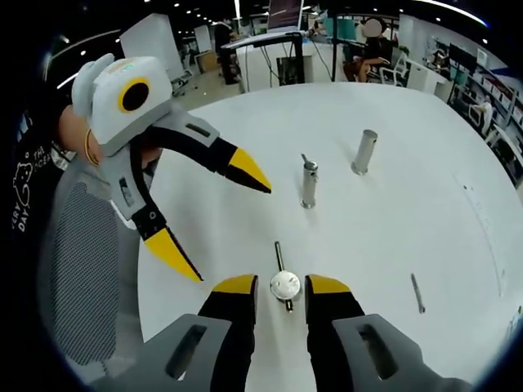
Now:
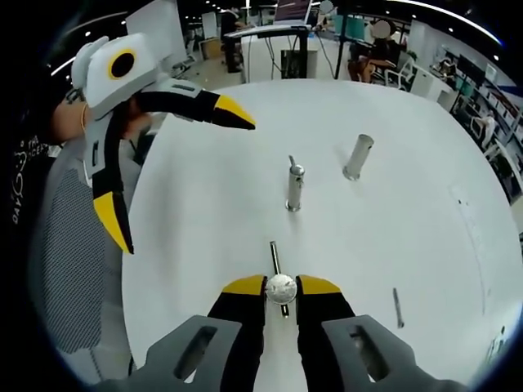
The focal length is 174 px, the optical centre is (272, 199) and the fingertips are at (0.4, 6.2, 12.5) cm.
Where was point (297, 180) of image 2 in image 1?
[311, 175]
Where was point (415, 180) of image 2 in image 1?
[420, 169]
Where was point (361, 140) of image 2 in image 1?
[366, 136]
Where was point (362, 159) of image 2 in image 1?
[368, 154]
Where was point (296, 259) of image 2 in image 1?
[313, 252]
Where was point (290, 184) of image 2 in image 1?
[305, 179]
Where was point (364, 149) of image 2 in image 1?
[370, 144]
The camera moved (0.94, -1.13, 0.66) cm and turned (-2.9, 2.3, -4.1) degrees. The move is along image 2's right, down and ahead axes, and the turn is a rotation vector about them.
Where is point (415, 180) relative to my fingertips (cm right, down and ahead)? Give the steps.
Same point in image 1: (420, 169)
Lens distortion: too large to triangulate
Estimated depth ~ 21.4 cm
Right of the camera ~ 23.7 cm
Down from the camera ~ -3.2 cm
From the fingertips = (right, down, depth) - fingertips = (23.7, -3.2, 21.4) - (0.4, 6.2, 12.5) = (23.3, -9.4, 8.9) cm
Between the fingers? no
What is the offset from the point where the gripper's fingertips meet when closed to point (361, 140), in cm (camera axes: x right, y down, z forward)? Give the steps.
Same point in image 1: (366, 136)
Lens distortion: too large to triangulate
Estimated depth ~ 16.9 cm
Right of the camera ~ 10.0 cm
Down from the camera ~ -6.6 cm
From the fingertips = (right, down, depth) - fingertips = (10.0, -6.6, 16.9) - (0.4, 6.2, 12.5) = (9.6, -12.8, 4.4) cm
Between the fingers? no
